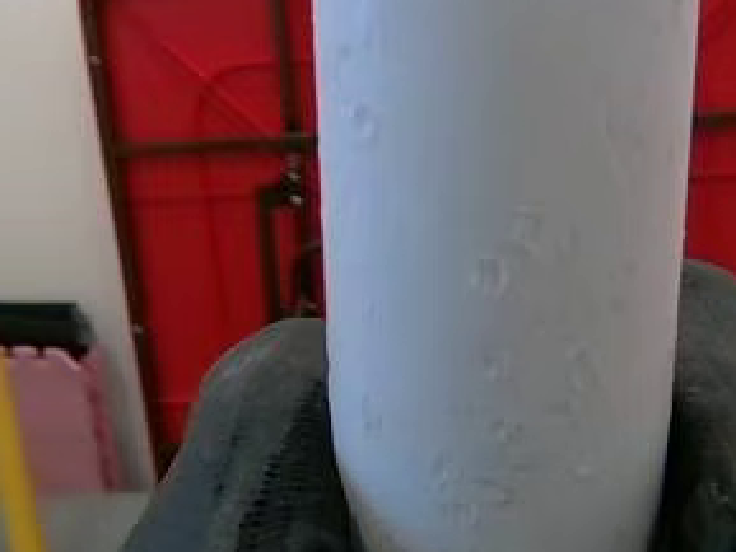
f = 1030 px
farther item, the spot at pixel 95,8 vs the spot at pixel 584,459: the spot at pixel 95,8
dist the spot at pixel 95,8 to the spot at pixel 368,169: 119.5 centimetres
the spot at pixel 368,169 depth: 6.2 centimetres
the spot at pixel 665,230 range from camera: 6.3 centimetres
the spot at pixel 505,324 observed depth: 6.1 centimetres
